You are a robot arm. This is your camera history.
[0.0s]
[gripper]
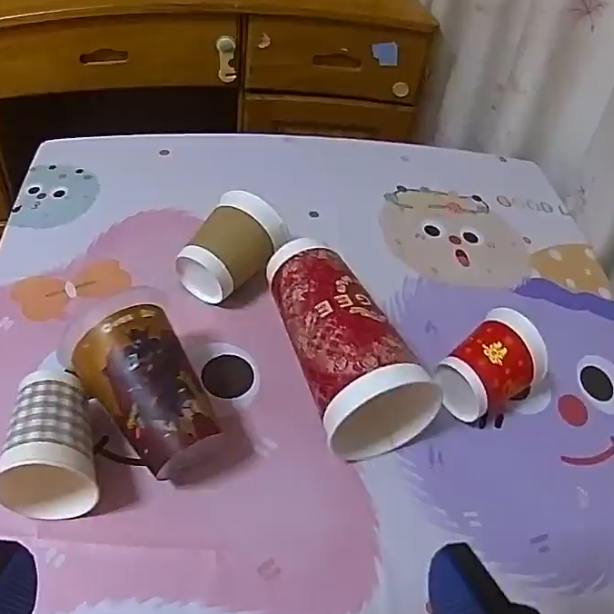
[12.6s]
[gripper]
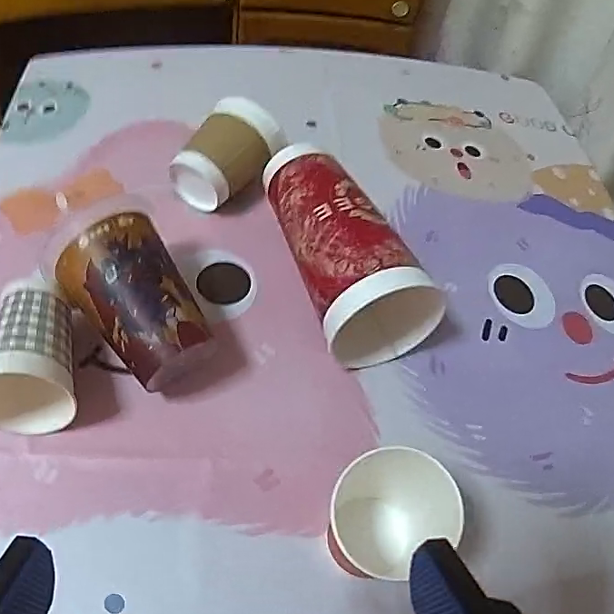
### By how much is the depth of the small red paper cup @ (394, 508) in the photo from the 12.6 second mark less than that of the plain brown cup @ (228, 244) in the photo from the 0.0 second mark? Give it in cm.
10.9 centimeters

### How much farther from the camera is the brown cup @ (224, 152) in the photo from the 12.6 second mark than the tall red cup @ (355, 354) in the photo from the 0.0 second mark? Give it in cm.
5.8 centimeters

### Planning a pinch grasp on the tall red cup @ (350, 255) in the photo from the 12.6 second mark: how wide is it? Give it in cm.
7.4 centimeters

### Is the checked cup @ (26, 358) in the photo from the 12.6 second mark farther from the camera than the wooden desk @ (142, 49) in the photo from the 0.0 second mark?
No

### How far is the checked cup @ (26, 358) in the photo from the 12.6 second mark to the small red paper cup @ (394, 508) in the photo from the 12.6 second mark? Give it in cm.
25.7 centimeters

